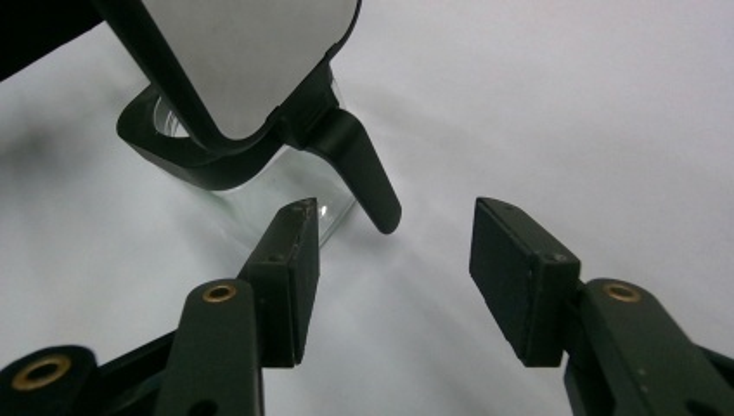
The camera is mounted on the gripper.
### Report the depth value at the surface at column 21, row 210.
274 millimetres

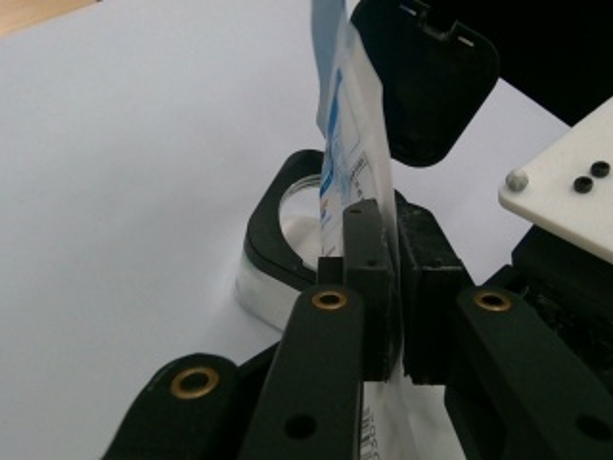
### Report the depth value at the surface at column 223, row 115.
331 millimetres

